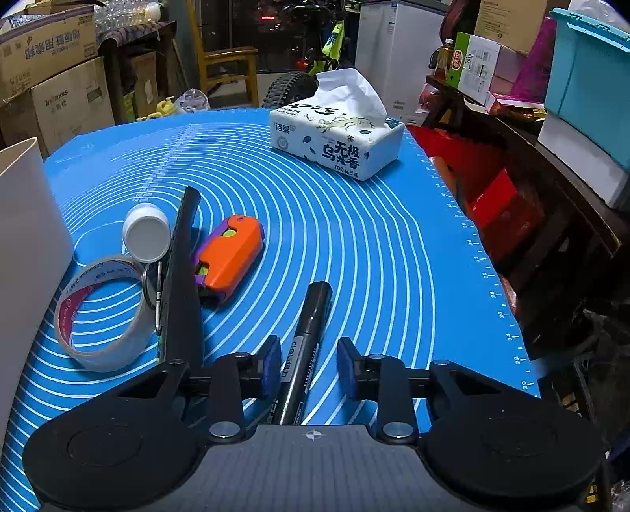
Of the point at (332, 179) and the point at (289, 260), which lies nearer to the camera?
the point at (289, 260)
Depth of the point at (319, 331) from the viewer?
17.1 centimeters
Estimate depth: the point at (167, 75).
132.4 centimeters
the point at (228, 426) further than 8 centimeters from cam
nope
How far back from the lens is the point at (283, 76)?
55.0 centimeters
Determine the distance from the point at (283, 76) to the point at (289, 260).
55.1 centimeters
